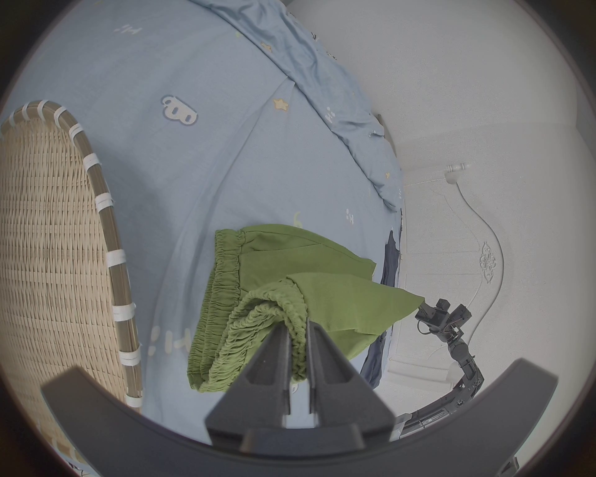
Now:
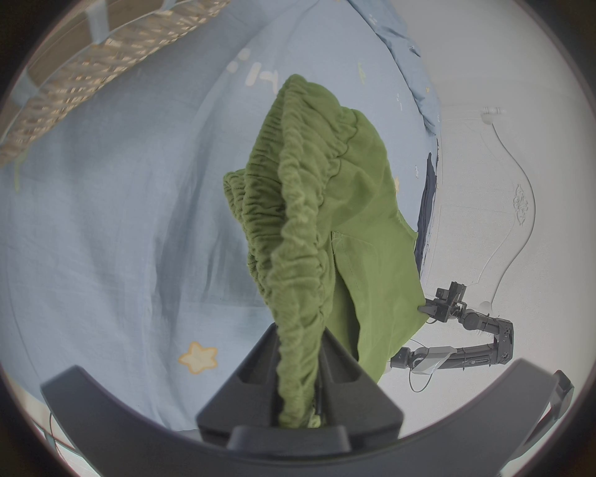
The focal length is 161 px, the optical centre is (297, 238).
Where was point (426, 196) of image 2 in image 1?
[386, 280]
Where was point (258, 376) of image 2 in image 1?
on the gripper
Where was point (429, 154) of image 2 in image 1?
[390, 232]
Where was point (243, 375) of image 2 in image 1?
on the gripper
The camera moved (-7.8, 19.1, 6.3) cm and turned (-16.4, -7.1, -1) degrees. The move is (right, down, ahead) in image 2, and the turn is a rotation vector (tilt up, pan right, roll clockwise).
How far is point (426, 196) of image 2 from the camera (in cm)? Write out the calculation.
Same point in image 1: (386, 280)
Lens distortion: too large to triangulate
Depth ≈ 53.3 cm
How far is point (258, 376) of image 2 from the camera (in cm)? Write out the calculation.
Same point in image 1: it moves with the camera, so can't triangulate
Depth ≈ 5.0 cm
